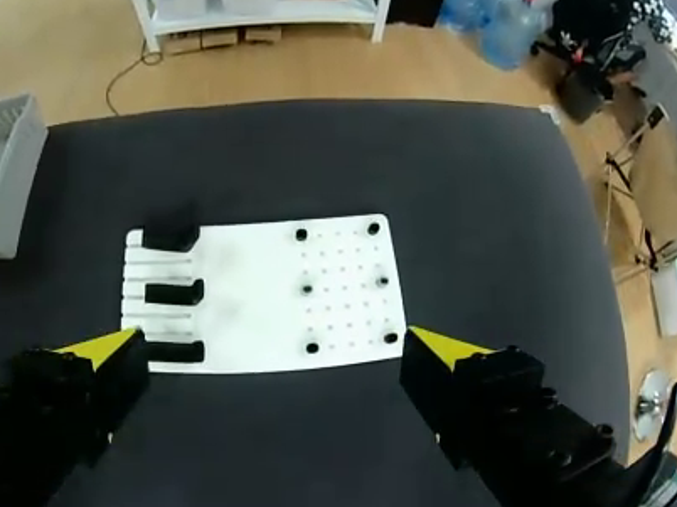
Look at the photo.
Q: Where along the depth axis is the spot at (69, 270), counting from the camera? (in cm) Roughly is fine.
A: Close to 33 centimeters.
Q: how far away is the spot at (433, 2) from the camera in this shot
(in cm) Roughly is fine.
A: Depth: 150 centimeters.
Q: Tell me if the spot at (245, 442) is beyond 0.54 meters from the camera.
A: no
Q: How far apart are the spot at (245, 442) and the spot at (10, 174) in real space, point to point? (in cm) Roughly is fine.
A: Roughly 42 centimeters in a straight line.
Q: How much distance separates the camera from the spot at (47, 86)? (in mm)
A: It's about 1279 millimeters away.
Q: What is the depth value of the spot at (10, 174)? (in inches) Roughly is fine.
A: Estimated at 12 inches.
